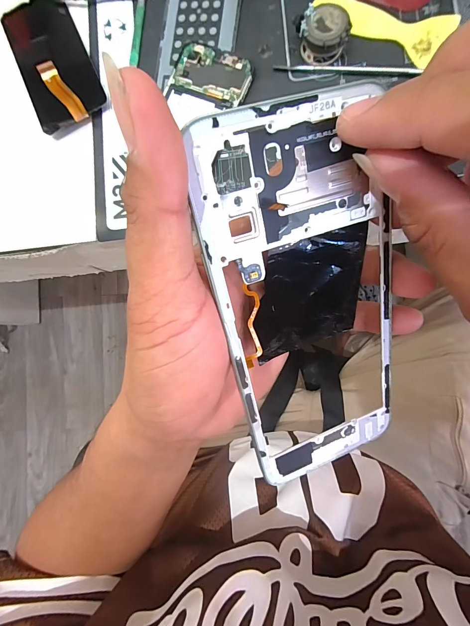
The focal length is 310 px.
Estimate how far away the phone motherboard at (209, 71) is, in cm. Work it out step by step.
Opposite edges: (174, 67), (250, 87)
Real span ≈ 7.2 cm
Span in the image = √((250 - 174)² + (87 - 67)²) = 79 px
Depth = focal length · real span / span in the image = 310 · 7.2 / 79 = 28.3 cm
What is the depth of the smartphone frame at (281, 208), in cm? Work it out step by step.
Opposite edges: (275, 99), (316, 469)
Real span ≈ 16.4 cm
Span in the image = √((316 - 275)² + (469 - 99)²) = 372 px
Depth = focal length · real span / span in the image = 310 · 16.4 / 372 = 13.7 cm
